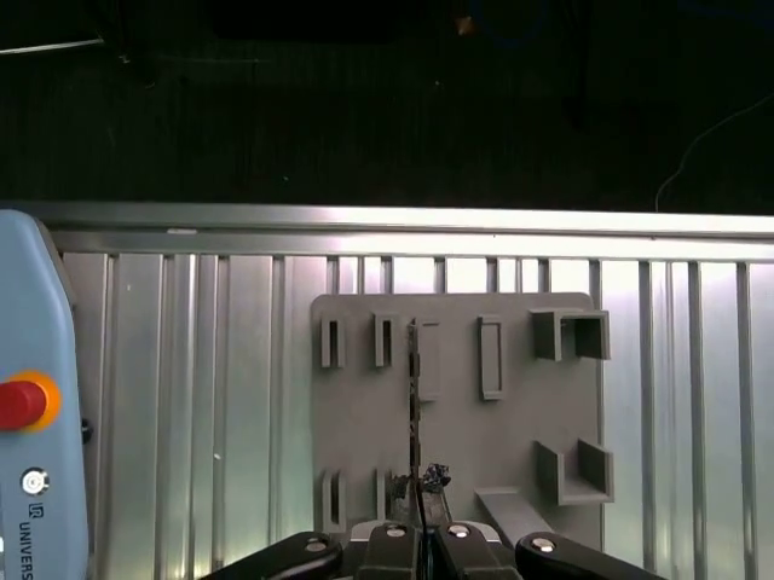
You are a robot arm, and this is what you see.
[request] xyz of the red button relative to the camera, in centimeters, axes x right, y up, z backward.
[reply] [-21.2, -6.0, -27.7]
